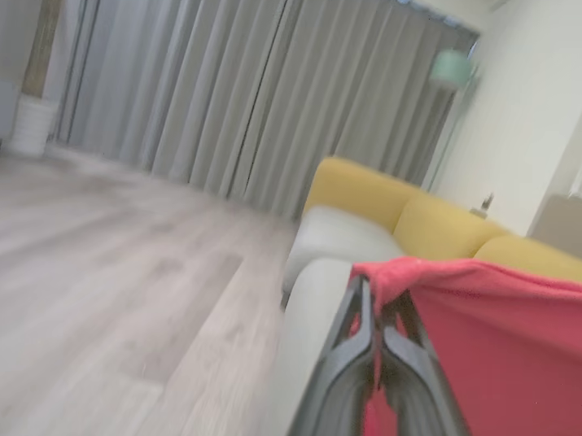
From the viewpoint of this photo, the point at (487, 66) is 2.87 m away.
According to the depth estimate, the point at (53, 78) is 3.35 m from the camera.
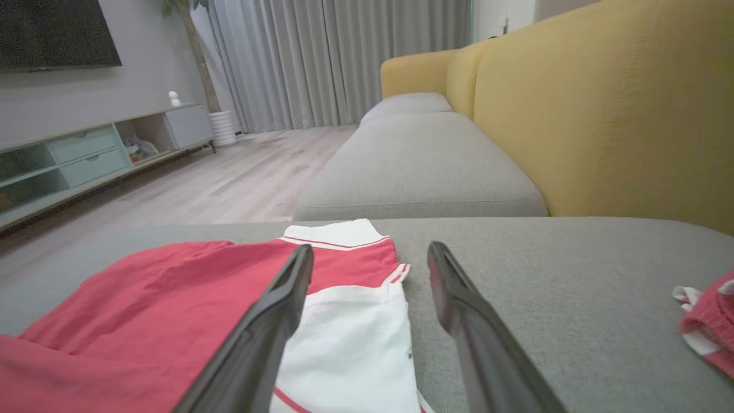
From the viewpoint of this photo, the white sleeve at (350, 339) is 0.21 m away.
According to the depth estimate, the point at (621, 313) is 0.24 m from the camera.
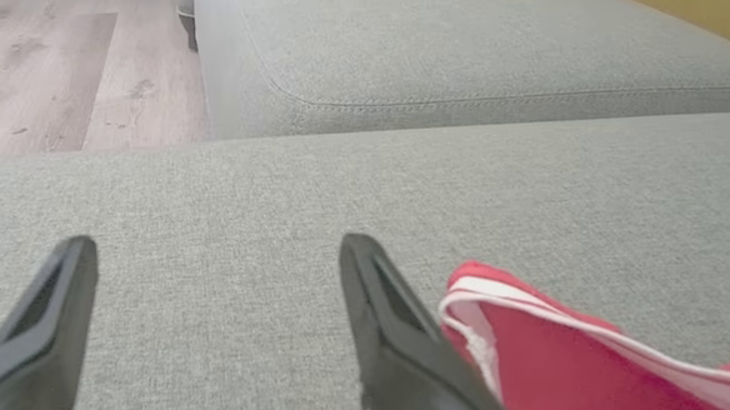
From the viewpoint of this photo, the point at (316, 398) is 0.20 m away.
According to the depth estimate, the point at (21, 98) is 1.36 m from the camera.
